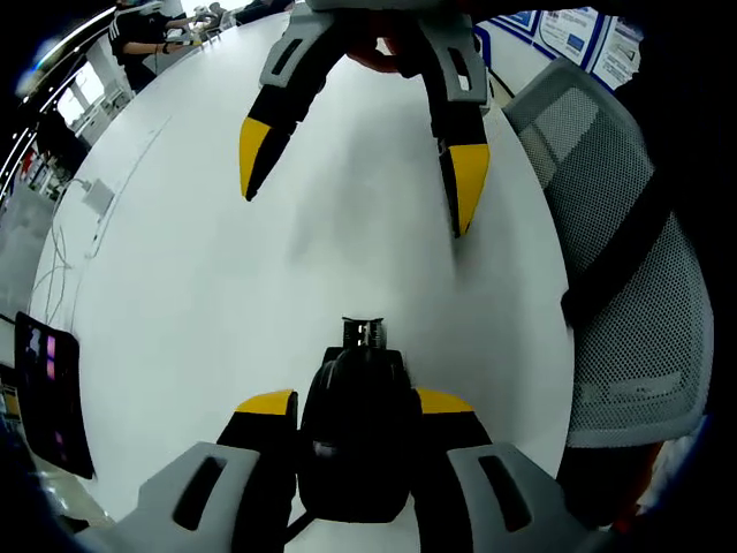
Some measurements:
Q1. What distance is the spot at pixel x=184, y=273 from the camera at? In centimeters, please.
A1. 18.2cm

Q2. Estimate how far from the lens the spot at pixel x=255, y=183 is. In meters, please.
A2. 0.132m

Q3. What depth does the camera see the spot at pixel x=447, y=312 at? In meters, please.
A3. 0.175m

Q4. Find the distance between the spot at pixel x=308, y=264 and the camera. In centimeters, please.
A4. 18.4cm

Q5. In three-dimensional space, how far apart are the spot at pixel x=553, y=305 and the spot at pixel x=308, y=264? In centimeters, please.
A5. 22.3cm

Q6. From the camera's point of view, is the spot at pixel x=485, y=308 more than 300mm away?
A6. no

